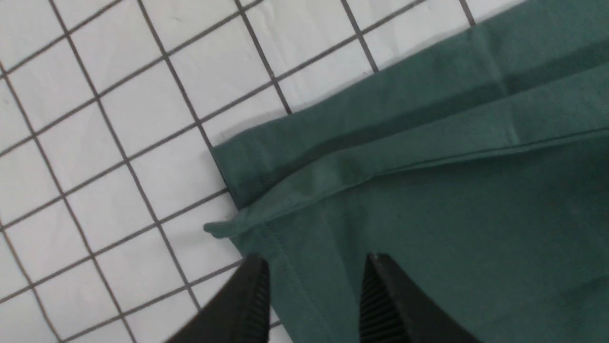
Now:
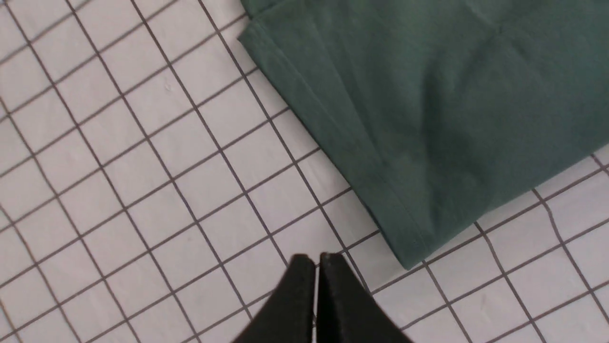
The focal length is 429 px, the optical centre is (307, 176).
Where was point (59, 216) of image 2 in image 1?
out of view
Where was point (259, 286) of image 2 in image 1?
out of view
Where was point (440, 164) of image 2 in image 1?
out of view
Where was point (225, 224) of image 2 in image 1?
out of view
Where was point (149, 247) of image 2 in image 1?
out of view
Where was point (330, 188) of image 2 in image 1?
out of view
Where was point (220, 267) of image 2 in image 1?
out of view
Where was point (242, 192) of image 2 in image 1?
out of view
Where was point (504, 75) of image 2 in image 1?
out of view
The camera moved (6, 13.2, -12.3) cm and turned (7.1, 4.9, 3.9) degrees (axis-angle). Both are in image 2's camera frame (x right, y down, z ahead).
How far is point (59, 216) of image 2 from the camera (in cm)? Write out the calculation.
Same point in image 1: out of view, so can't triangulate
Depth by eye ≈ 35.7 cm
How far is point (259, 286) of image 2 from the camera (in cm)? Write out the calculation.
Same point in image 1: out of view, so can't triangulate
Depth by eye ≈ 34.4 cm
